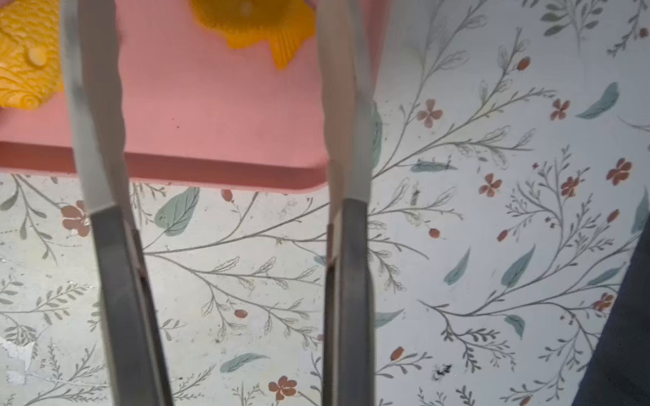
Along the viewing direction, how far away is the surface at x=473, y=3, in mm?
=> Approximately 213 mm.
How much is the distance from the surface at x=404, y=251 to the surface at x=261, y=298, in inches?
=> Approximately 3.7 in.
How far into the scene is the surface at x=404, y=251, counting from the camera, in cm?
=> Approximately 24.2 cm.
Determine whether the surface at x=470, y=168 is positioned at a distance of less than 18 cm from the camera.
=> No.
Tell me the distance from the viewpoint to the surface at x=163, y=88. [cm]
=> Approximately 16.8 cm.
